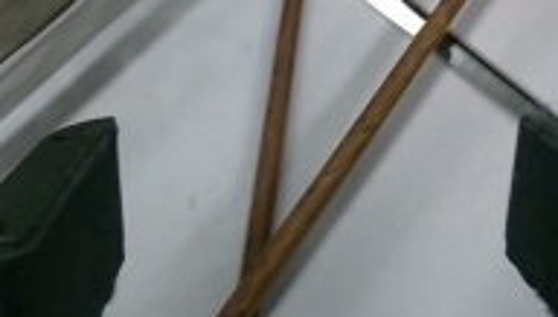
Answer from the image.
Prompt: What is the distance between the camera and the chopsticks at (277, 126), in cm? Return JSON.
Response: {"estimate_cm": 16.0}

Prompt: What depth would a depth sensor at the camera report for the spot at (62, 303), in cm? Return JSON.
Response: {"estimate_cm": 7.6}

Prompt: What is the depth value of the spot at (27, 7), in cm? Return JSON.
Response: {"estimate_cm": 15.4}

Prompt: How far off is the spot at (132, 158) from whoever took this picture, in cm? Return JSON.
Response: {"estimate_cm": 16.0}

